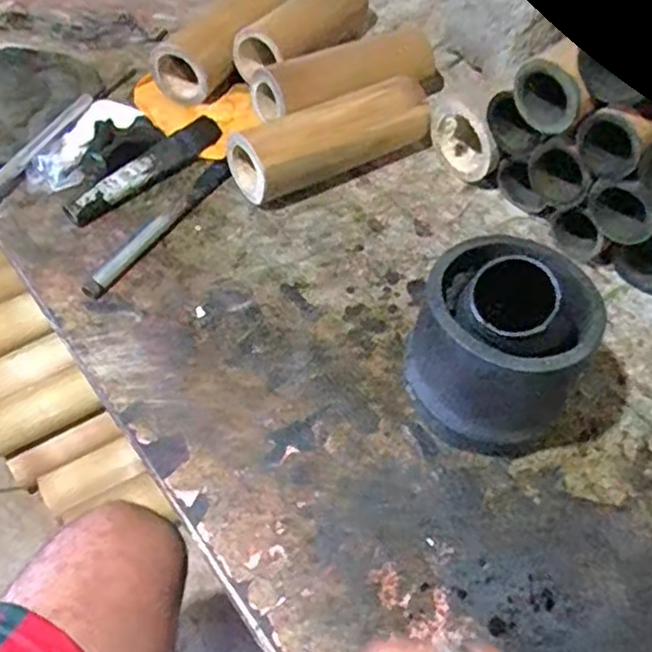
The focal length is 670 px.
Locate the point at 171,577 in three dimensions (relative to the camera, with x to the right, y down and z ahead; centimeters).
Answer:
(-11.8, 19.3, 51.7)

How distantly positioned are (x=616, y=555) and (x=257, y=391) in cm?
24.8

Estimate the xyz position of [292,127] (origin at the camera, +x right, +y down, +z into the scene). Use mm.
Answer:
(-27, -156, 533)

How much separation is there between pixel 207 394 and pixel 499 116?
0.322m

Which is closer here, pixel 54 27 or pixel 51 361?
pixel 54 27

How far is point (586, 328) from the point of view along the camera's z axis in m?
0.389

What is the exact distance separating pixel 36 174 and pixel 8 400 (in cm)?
45.9

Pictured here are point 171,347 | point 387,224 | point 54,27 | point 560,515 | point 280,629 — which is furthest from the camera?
point 54,27

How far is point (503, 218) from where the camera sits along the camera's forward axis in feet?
1.916

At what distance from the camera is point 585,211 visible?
51.8 cm

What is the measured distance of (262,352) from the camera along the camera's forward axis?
1.583 feet

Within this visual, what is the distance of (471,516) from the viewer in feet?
1.374

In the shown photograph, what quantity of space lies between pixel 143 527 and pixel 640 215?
438 mm

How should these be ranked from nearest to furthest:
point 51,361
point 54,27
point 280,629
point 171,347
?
point 280,629 → point 171,347 → point 54,27 → point 51,361

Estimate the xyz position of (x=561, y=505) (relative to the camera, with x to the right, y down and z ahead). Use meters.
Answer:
(0.149, 0.113, 0.425)

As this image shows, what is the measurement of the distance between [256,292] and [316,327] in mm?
56

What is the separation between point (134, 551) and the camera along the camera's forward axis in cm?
50.0

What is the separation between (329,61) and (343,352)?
271mm

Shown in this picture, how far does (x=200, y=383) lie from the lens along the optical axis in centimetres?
46.7

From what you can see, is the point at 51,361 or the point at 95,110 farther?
the point at 51,361

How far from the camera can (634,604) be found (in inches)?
15.44

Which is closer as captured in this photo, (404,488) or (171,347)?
(404,488)

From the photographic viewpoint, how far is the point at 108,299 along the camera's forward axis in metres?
0.504
